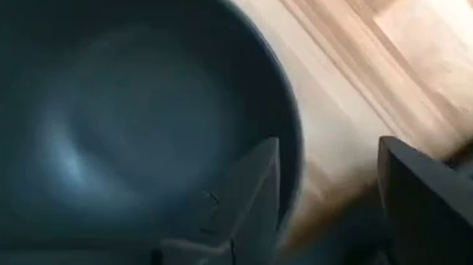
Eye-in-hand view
### Measure how far the black bowl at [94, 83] is from the gripper's fingertips.
a. 4.0 in b. 6.2 in
b

